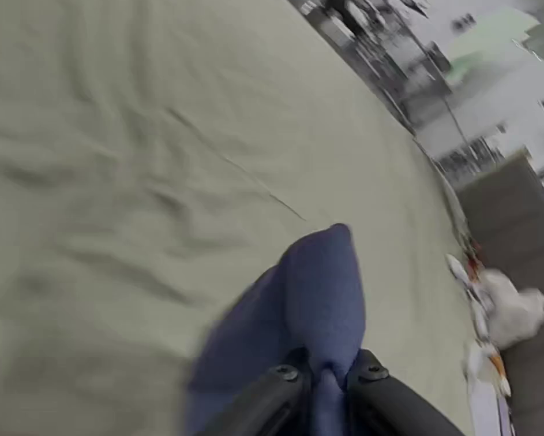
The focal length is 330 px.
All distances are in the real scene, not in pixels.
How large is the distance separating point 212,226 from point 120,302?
0.392 ft

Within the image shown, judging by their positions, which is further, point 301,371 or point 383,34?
point 383,34

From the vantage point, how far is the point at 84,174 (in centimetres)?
23.6

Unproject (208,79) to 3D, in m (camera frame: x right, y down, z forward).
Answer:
(-0.089, -0.181, 0.408)

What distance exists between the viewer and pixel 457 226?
1008 millimetres

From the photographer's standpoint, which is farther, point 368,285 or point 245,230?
point 368,285

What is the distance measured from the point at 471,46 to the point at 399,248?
4.002 metres

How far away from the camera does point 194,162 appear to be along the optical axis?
1.075 feet

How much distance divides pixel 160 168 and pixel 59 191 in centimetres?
9.9

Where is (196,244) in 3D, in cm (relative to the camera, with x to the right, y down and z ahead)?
(-6.7, 2.3, 28.8)

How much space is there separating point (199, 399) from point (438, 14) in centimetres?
616.0

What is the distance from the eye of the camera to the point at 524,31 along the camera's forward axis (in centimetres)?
269.6

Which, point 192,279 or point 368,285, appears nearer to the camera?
point 192,279

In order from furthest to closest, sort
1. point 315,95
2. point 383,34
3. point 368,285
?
point 383,34, point 315,95, point 368,285

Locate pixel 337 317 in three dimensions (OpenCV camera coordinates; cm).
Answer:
(2.1, 3.4, 10.5)

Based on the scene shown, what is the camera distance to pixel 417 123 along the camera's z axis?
3.493m

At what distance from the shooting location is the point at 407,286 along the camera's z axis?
1.794 ft

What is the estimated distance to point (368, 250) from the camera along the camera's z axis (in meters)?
0.506

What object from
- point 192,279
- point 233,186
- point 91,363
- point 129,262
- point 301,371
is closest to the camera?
point 301,371

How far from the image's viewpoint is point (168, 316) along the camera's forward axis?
0.238m

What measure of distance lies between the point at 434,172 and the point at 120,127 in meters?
1.149

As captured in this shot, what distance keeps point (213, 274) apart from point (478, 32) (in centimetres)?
474.8

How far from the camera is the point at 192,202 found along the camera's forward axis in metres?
0.305
